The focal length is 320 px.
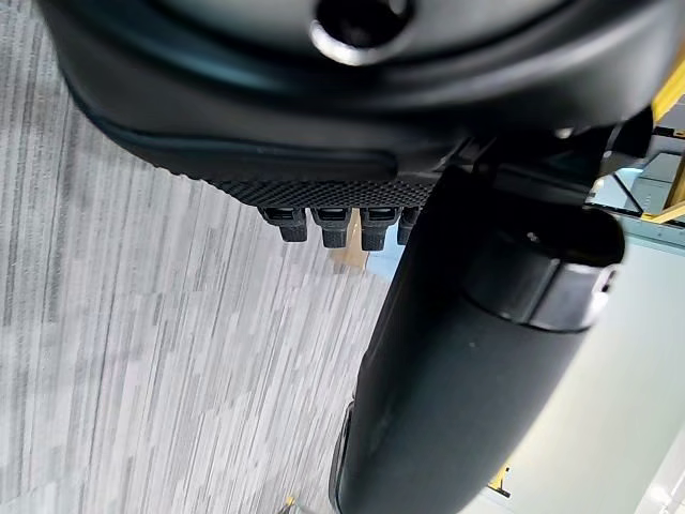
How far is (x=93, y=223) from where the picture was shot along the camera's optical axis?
0.62 metres

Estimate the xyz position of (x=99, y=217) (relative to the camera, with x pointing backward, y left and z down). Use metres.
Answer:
(-0.627, 0.500, -0.100)

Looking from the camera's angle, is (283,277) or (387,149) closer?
(387,149)

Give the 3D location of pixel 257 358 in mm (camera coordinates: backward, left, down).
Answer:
(-1243, 384, 340)

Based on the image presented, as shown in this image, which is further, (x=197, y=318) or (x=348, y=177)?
(x=197, y=318)

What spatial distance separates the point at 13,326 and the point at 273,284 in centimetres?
70.0

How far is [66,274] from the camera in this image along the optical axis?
61.0 cm

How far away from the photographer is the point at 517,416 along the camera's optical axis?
64 millimetres

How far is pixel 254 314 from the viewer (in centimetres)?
114.6

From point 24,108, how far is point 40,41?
104mm

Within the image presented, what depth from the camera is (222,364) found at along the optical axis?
3.536ft

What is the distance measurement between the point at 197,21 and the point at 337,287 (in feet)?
5.39

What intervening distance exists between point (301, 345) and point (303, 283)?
0.34 metres

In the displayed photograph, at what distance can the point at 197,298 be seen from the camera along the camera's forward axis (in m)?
0.90

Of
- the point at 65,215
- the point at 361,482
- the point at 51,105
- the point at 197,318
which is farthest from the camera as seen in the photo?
the point at 197,318

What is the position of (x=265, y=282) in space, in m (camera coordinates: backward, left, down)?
(-1.148, 0.325, 0.044)

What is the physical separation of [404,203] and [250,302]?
3.560 feet

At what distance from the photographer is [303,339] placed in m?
1.53

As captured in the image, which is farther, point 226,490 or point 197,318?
point 226,490

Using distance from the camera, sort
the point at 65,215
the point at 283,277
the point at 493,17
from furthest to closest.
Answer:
1. the point at 283,277
2. the point at 65,215
3. the point at 493,17

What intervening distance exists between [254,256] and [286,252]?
16.1 cm

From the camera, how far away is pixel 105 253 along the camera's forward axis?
65.8 cm

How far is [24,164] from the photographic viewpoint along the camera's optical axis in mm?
505
